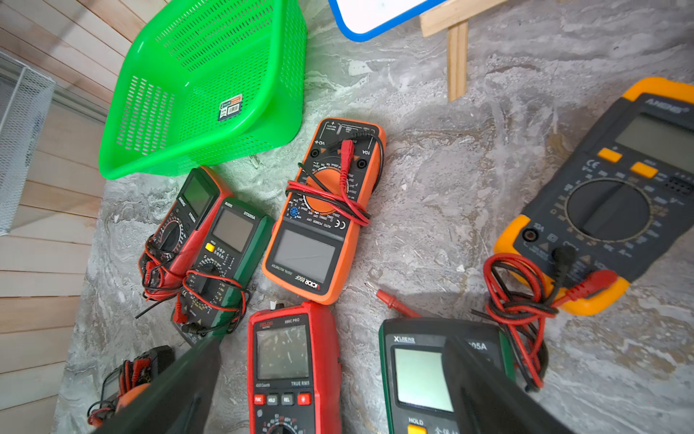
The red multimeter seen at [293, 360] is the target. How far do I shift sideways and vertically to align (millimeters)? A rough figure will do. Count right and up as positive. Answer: [-35, -110]
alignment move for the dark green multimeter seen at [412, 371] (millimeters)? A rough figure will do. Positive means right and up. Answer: [59, -91]
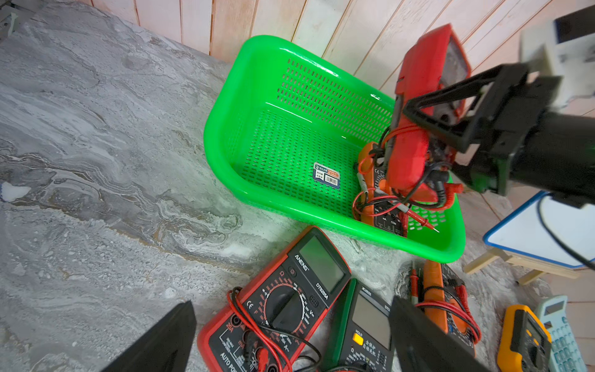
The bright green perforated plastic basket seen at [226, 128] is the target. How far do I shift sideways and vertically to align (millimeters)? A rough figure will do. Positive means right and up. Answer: [-75, 40]
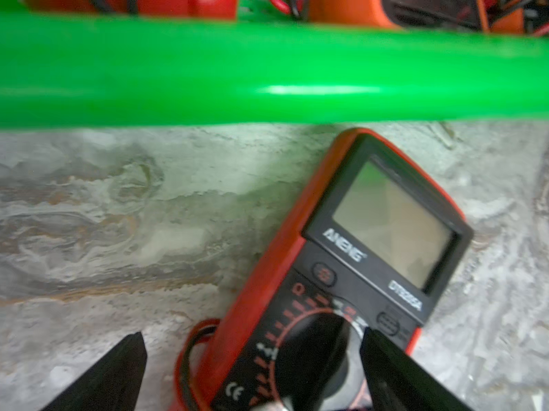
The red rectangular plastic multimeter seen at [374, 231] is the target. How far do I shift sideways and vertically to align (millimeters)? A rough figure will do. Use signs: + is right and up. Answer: [58, 30]
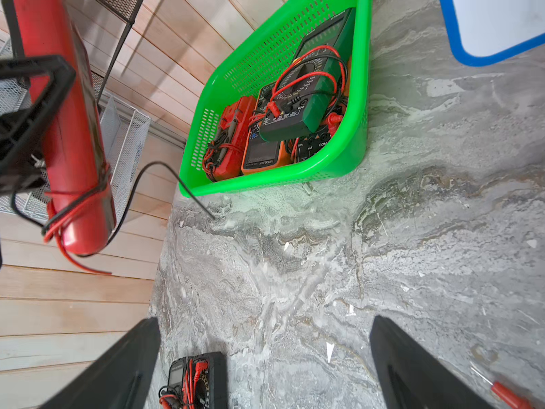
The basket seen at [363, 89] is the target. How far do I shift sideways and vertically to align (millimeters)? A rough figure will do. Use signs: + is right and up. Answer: [87, 81]
